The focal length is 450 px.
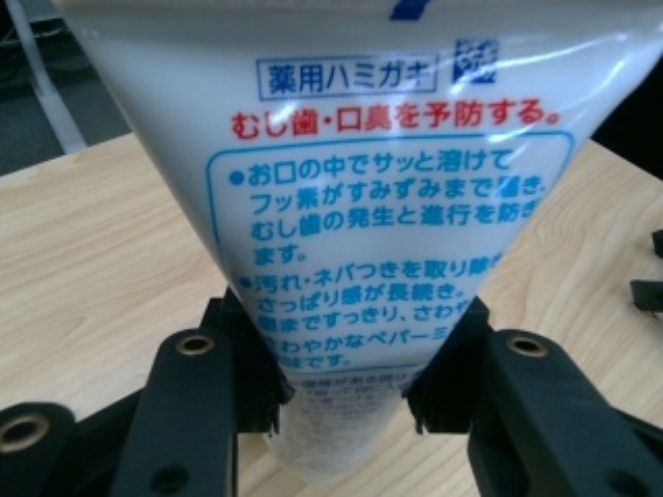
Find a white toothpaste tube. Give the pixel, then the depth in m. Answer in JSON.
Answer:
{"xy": [380, 177], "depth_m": 0.052}

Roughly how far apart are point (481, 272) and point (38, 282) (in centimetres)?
33.7

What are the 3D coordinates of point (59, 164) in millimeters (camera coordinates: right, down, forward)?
(-243, -75, 379)

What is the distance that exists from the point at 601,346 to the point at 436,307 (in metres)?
0.339

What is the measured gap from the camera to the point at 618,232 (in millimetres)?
425

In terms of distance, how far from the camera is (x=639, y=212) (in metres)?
0.448

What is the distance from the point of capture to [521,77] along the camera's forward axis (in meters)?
0.047

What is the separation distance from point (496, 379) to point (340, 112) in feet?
0.160

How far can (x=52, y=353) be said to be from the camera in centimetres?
27.6

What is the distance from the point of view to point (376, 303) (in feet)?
0.208

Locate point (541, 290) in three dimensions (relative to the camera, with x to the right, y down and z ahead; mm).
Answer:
(164, 33, 369)

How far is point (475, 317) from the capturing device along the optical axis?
0.082 metres

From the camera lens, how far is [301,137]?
0.156ft

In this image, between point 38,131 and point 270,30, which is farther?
point 38,131

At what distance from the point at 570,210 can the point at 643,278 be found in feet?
0.268

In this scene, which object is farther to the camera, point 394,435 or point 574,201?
point 574,201

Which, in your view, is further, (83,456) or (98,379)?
(98,379)

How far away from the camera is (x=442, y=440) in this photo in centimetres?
28.3
